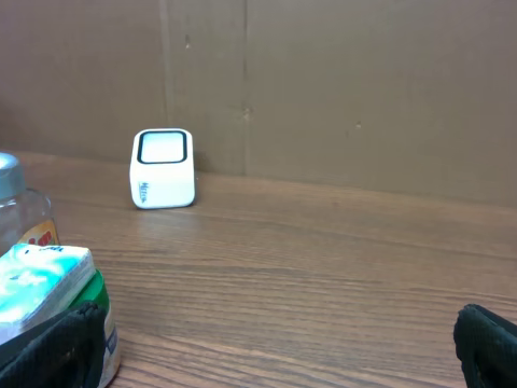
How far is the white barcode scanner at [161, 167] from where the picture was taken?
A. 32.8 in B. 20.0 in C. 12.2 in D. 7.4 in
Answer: B.
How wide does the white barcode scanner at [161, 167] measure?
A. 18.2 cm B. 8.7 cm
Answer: B.
